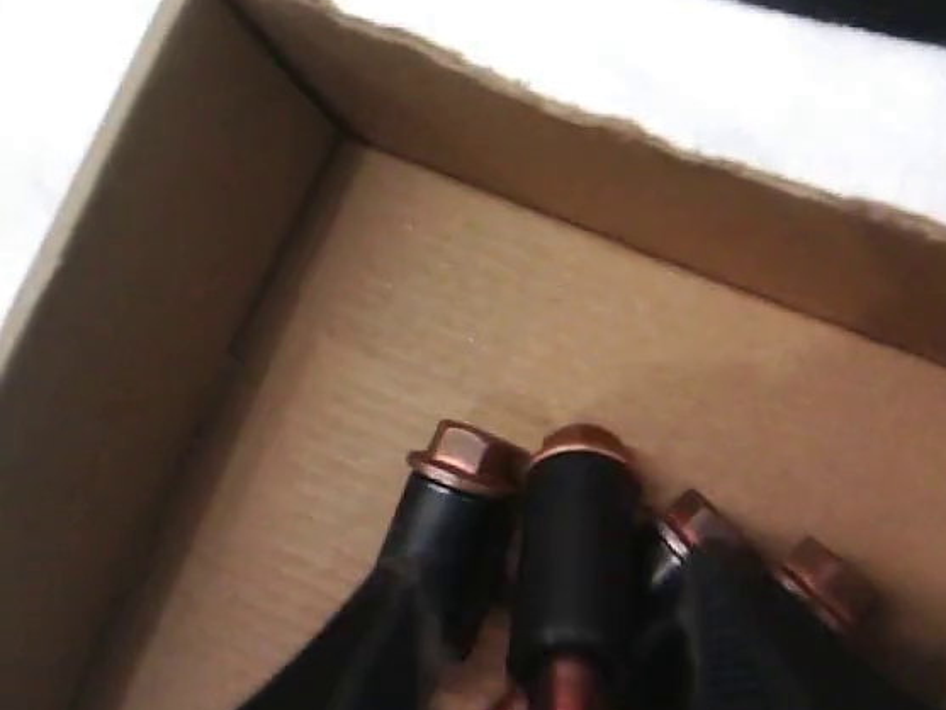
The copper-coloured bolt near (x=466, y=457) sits 13 cm from the camera.
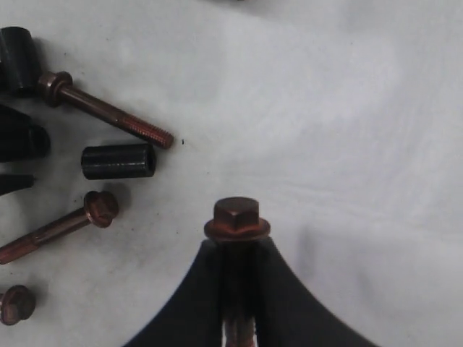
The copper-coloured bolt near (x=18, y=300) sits 19 cm from the camera.
